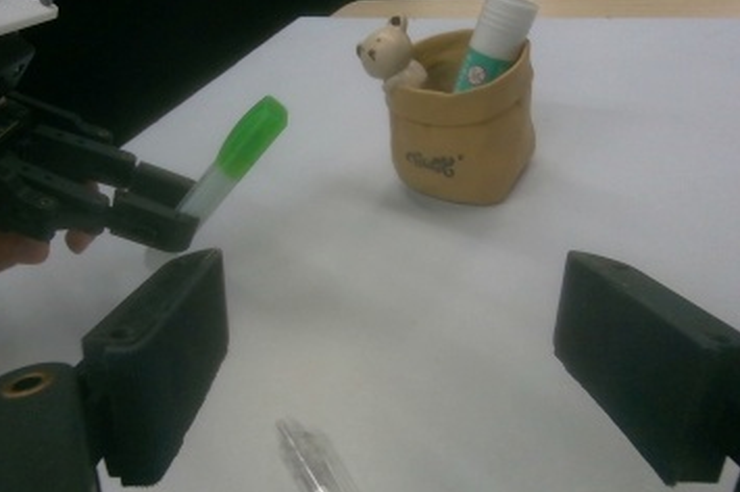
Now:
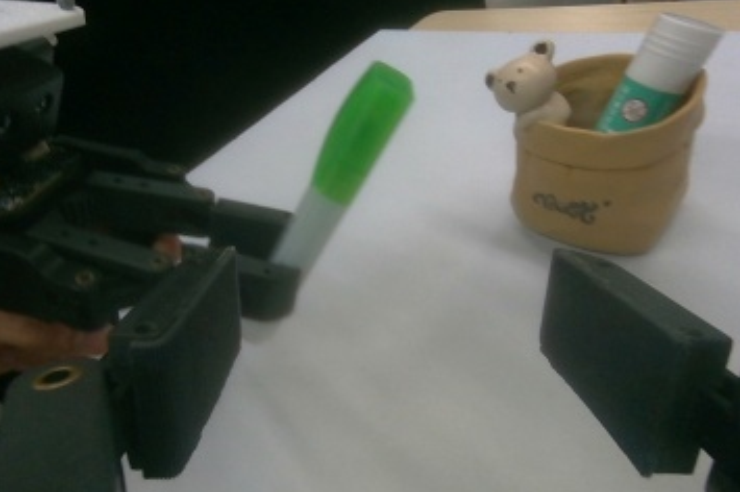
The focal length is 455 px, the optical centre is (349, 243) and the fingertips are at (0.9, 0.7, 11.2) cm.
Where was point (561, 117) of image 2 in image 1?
[417, 82]
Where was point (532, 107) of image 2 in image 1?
[393, 73]
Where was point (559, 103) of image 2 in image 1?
[416, 69]
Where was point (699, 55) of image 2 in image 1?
[521, 27]
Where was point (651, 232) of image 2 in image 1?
[501, 183]
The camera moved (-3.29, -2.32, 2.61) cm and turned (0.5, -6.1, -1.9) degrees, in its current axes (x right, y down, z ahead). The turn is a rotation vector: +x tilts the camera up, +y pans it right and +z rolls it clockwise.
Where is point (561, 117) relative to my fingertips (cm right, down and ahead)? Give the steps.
Same point in image 1: (417, 82)
Lens distortion: small
Without the rotation = (417, 82) rotated by (-0.5, 6.1, 1.9) degrees = (473, 86)
Disparity in x = 473 − 561 = -88 px
Pixels from centre = 473 − 349 = 124 px
Depth = (focal length × move right − pixels from centre × move ahead) ÷ disparity = (455 × (-3.29) − 124 × 2.61) ÷ (-88) = (-1496.95 − 323.64) ÷ (-88) = -1820.59 ÷ (-88) = 20.7 cm
Right of the camera = (x − centre x) × depth ÷ focal length = (561 − 349) × 20.7 ÷ 455 = 9.6 cm
Down from the camera = (y − centre y) × depth ÷ focal length = (117 − 243) × 20.7 ÷ 455 = -5.7 cm
From the fingertips = (right, down, depth) − fingertips = (9.6, -5.7, 20.7) − (0.9, 0.7, 11.2) = (8.7, -6.4, 9.5) cm
Is that point where the fingertips would close? no
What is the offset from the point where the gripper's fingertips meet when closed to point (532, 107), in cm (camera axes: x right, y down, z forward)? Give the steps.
Same point in image 1: (393, 73)
Lens distortion: small
Without the rotation = (393, 73) rotated by (-0.5, 6.1, 1.9) degrees = (448, 77)
Disparity in x = 448 − 532 = -84 px
Pixels from centre = 448 − 349 = 99 px
Depth = (focal length × move right − pixels from centre × move ahead) ÷ disparity = (455 × (-3.29) − 99 × 2.61) ÷ (-84) = (-1496.95 − 258.39) ÷ (-84) = -1755.34 ÷ (-84) = 20.9 cm
Right of the camera = (x − centre x) × depth ÷ focal length = (532 − 349) × 20.9 ÷ 455 = 8.4 cm
Down from the camera = (y − centre y) × depth ÷ focal length = (107 − 243) × 20.9 ÷ 455 = -6.2 cm
From the fingertips = (right, down, depth) − fingertips = (8.4, -6.2, 20.9) − (0.9, 0.7, 11.2) = (7.5, -6.9, 9.7) cm
Is that point where the fingertips would close? no
